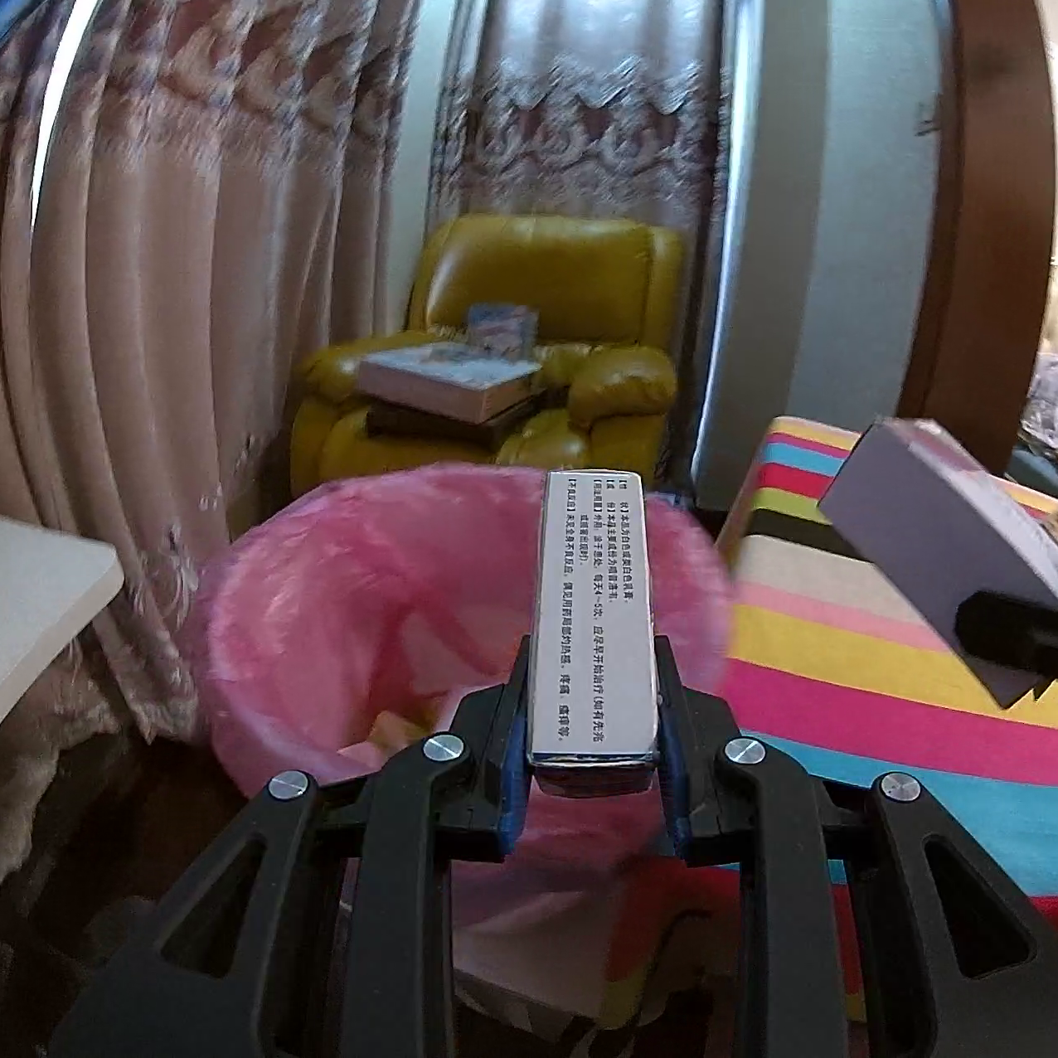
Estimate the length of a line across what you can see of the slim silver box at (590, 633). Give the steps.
Physical size ≈ 2.5 cm
Edge pixels: (532, 633), (652, 633)
Size in pixels = 652 − 532 = 120 px
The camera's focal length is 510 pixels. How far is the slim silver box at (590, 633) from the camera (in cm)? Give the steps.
Depth = focal length × physical size ÷ size in pixels = 510 × 2.5 ÷ 120 = 10.6 cm
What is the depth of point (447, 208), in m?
1.53
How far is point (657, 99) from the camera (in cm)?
130.3
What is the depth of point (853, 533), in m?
0.14
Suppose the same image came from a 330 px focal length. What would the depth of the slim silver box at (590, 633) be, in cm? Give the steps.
Depth = focal length × physical size ÷ size in pixels = 330 × 2.5 ÷ 120 = 6.9 cm
